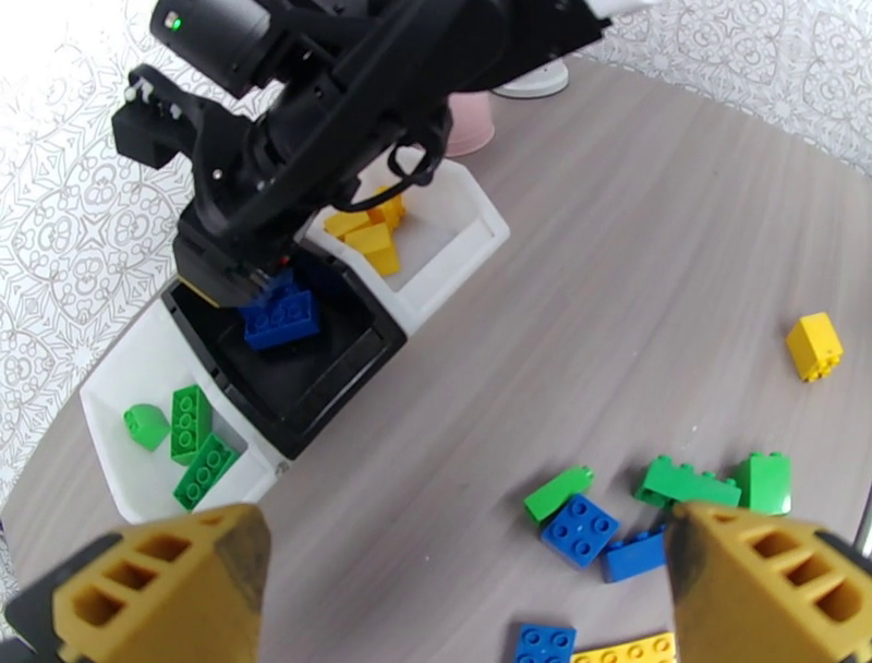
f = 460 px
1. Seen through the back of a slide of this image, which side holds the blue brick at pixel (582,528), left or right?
left
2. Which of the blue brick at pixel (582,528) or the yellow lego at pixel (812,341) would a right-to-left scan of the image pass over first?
the yellow lego
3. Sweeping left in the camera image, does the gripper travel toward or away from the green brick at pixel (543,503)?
away from
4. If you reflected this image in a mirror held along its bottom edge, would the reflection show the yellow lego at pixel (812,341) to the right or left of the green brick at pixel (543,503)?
right
